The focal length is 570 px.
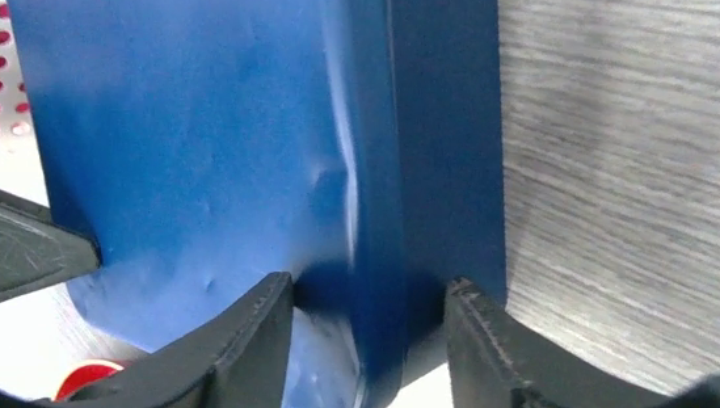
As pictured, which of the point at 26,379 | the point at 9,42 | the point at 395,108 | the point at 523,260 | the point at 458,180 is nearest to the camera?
the point at 395,108

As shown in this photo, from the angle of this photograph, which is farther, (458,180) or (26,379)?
(26,379)

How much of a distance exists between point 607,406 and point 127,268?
0.612ft

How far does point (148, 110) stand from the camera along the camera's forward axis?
0.592 feet

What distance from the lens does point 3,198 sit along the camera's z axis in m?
0.25

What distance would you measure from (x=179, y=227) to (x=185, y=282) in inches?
0.74

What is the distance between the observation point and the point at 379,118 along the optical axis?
0.413 ft

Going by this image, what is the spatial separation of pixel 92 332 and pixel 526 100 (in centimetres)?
35.1

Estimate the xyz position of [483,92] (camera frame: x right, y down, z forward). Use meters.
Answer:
(0.034, -0.031, 0.156)

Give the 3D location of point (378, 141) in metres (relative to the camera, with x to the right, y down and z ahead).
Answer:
(0.004, -0.014, 0.126)

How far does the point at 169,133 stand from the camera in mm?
174

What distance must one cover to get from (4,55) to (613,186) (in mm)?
292

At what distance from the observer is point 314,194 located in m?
0.14

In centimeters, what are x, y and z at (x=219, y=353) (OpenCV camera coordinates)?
(-2.2, 2.4, 8.9)

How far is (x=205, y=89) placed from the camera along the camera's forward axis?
15.8cm

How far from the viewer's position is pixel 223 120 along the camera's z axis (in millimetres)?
154

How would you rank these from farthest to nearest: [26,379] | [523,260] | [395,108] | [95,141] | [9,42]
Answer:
[26,379] → [9,42] → [95,141] → [523,260] → [395,108]

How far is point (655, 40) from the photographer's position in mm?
138

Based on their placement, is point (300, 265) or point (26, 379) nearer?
point (300, 265)

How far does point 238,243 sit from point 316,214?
0.120 feet

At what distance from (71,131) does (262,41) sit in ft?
0.39

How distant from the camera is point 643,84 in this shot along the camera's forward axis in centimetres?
14.1

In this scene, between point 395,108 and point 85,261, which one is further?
point 85,261
